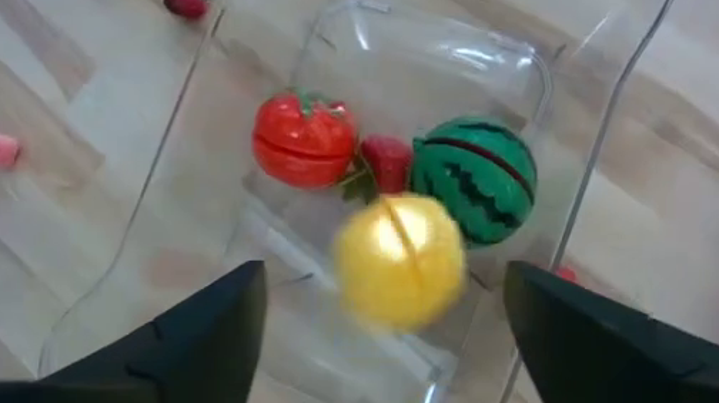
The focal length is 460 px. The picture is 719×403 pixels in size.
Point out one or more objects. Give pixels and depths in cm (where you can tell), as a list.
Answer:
- striped melon [474,180]: 19.9 cm
- tupperware [328,247]

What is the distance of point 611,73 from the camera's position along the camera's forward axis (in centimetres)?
25.6

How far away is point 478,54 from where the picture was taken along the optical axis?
0.879ft

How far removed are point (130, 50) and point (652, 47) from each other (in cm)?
31.4

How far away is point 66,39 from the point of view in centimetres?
30.9

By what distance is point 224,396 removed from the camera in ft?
0.26

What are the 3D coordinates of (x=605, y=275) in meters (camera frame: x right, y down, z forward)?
(0.130, 0.039, 0.247)

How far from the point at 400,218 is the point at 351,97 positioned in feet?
0.45

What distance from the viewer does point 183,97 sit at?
29.2 cm

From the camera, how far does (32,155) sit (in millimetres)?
304

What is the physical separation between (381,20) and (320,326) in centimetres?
18.4

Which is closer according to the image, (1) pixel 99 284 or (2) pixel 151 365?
(2) pixel 151 365

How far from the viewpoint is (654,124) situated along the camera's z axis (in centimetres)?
25.1

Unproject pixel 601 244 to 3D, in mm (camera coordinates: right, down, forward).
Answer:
(129, 23, 249)

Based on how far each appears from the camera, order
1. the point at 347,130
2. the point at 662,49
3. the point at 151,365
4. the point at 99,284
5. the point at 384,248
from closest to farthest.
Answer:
the point at 151,365 < the point at 384,248 < the point at 347,130 < the point at 662,49 < the point at 99,284

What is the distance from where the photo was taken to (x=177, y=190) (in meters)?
0.29

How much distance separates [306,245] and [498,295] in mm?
111

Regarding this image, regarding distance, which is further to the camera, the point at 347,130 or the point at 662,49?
the point at 662,49
